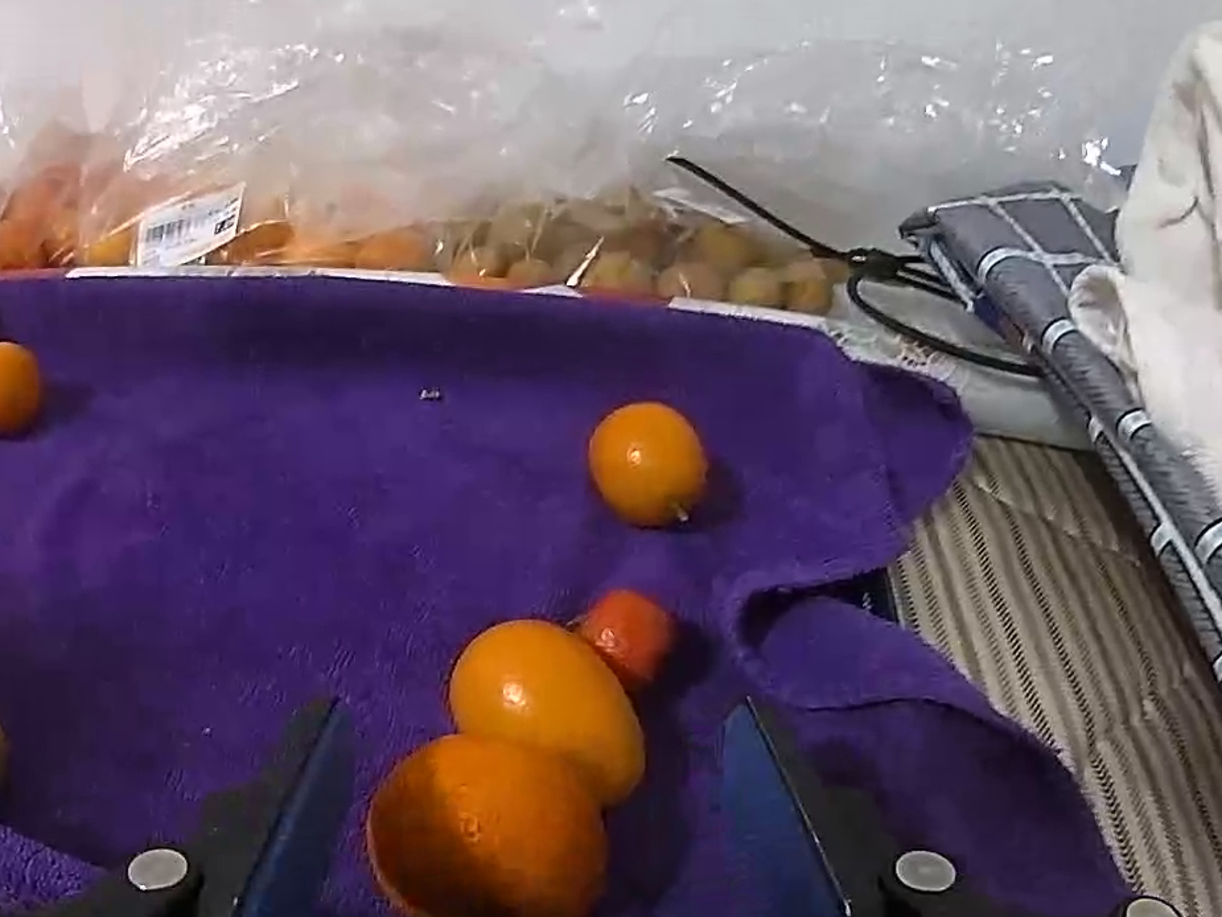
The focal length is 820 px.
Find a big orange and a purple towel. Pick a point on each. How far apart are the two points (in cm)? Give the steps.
Big orange: pixel (527, 681), depth ≈ 14.6 cm
Purple towel: pixel (271, 496), depth ≈ 22.6 cm
Offset in the image plane ≈ 8.2 cm
Depth offset = 22.6 - 14.6 = 8.0 cm
Distance = sqrt(offset in the image plane^2 + depth offset^2) = sqrt(8.2^2 + 8.0^2) = 11.5 cm
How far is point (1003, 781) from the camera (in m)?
0.119
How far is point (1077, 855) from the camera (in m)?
0.108
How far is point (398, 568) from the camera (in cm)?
20.4
